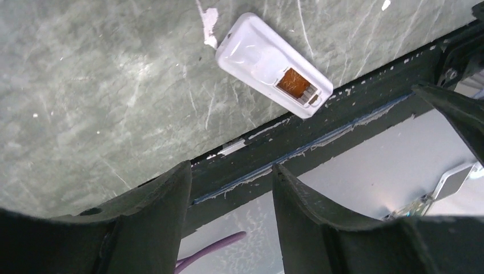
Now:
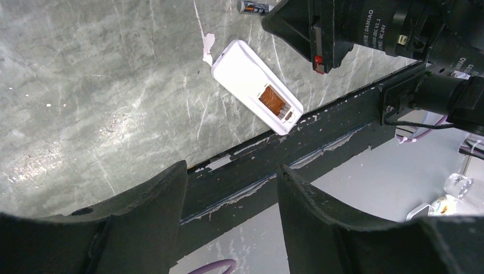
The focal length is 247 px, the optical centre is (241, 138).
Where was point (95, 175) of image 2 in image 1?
[103, 171]
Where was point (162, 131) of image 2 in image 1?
[165, 126]
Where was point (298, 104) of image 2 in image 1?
[326, 83]
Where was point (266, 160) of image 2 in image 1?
[285, 140]
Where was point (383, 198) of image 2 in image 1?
[419, 161]
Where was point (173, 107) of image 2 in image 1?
[174, 100]
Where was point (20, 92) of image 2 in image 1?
[1, 106]
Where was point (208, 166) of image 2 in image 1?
[220, 153]
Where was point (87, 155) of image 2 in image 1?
[91, 156]
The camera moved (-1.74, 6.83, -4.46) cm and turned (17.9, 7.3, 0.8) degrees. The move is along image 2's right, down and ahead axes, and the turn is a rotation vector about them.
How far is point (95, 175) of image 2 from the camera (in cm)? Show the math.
Same point in image 1: (103, 171)
Lens distortion: small
With the camera's turn undone = (103, 171) rotated by (-17.9, -7.3, -0.8) degrees = (41, 266)
Shift in y = 266 - 175 = 91 px
Pixels from centre = 266 - 138 = 128 px
Depth = (focal length * move down - pixels from centre * move ahead) / shift = (247 * 6.83 - 128 * (-4.46)) / 91 = (1687.01 - (-570.88)) / 91 = 2257.89 / 91 = 24.8 cm
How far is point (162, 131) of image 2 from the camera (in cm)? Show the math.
Same point in image 1: (165, 126)
Lens distortion: small
With the camera's turn undone = (165, 126) rotated by (-17.9, -7.3, -0.8) degrees = (126, 208)
Shift in y = 208 - 131 = 77 px
Pixels from centre = 208 - 138 = 70 px
Depth = (focal length * move down - pixels from centre * move ahead) / shift = (247 * 6.83 - 70 * (-4.46)) / 77 = (1687.01 - (-312.2)) / 77 = 1999.21 / 77 = 26.0 cm
